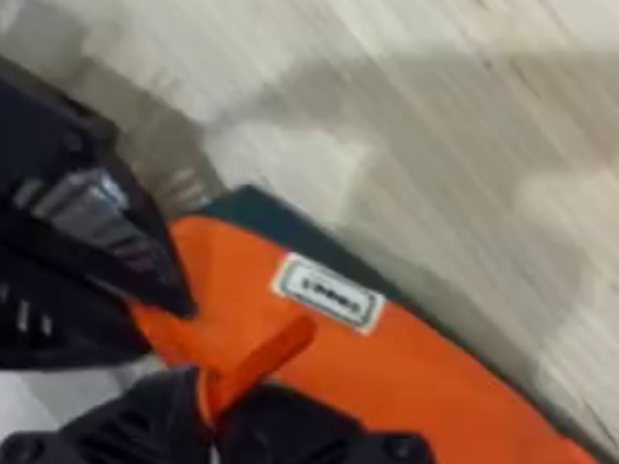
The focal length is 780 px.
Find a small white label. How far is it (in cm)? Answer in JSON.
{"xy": [310, 282], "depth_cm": 26.8}
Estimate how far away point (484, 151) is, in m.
0.289
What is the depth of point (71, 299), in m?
0.230
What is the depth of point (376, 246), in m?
0.304
